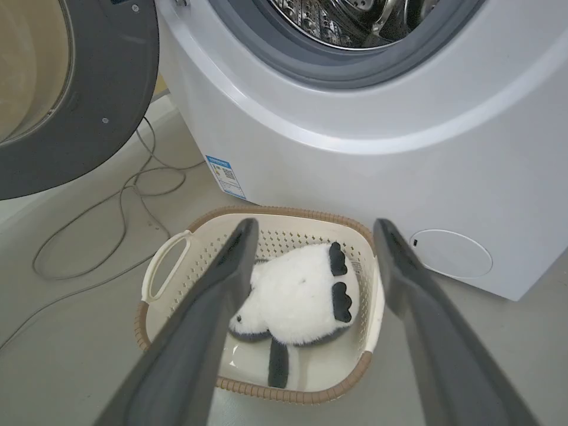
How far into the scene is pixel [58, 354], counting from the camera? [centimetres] 54.7 cm
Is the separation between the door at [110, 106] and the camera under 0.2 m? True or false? false
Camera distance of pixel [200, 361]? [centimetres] 6.6 cm
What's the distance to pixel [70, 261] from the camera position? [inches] 27.7 in
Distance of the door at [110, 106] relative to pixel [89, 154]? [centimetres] 8.2 cm
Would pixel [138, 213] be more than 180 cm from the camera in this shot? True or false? false
